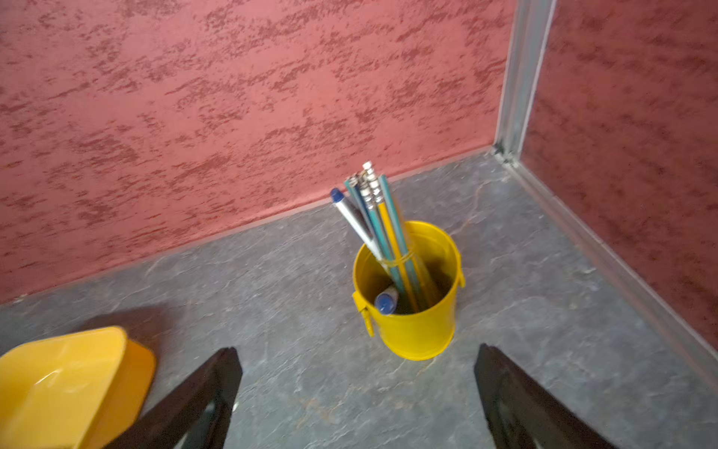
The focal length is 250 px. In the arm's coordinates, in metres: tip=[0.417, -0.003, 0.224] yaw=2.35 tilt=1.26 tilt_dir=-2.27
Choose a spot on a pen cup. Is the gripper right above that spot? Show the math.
Pen cup: pixel (412, 330)
Where the gripper would land: (414, 439)
Error right in the image ≈ 0.017 m
Error up in the image ≈ 0.060 m
Image right, in the arm's axes = (cos(yaw), sin(yaw)) = (cos(2.35), sin(2.35)) = (-0.703, 0.711)
Image up, in the arm's axes = (-sin(yaw), cos(yaw)) = (-0.711, -0.703)
Move = error right · image right + error up · image up = 0.017 · (-0.703, 0.711) + 0.060 · (-0.711, -0.703) = (-0.055, -0.030) m
Goal = tip + move = (0.417, -0.003) + (-0.055, -0.030) = (0.362, -0.033) m
Length of the move = √((-0.055)² + (-0.030)²) = 0.063 m
Lined up (within 0.02 m)? 0.063 ≥ 0.02, so no
